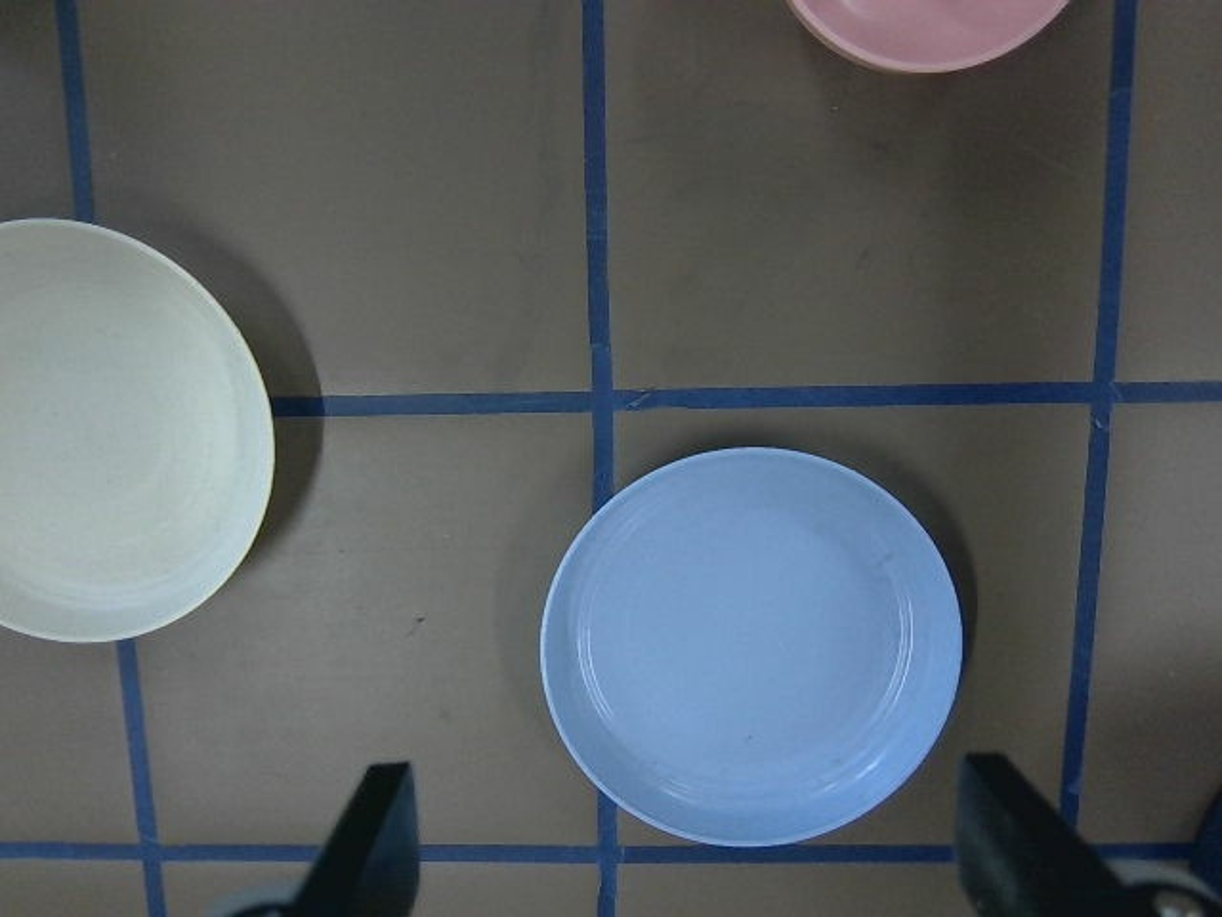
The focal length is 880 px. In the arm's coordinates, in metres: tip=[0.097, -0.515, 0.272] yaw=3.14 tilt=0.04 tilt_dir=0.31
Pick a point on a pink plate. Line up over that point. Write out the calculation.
Pink plate: pixel (905, 37)
Going straight down, the gripper lands at: (663, 518)
Gap right in the image ≈ 0.107 m
Gap up in the image ≈ 0.215 m
Image right, in the arm's axes = (cos(yaw), sin(yaw)) = (cos(3.14), sin(3.14)) = (-1.000, 0.002)
Image up, in the arm's axes = (-sin(yaw), cos(yaw)) = (-0.002, -1.000)
Move = gap right × image right + gap up × image up = 0.107 × (-1.000, 0.002) + 0.215 × (-0.002, -1.000) = (-0.107, -0.215) m
Goal = tip + move = (0.097, -0.515) + (-0.107, -0.215) = (-0.010, -0.730) m
Length of the move = √((-0.107)² + (-0.215)²) = 0.240 m
Already lined up (within 0.02 m)? 0.240 ≥ 0.02, so no
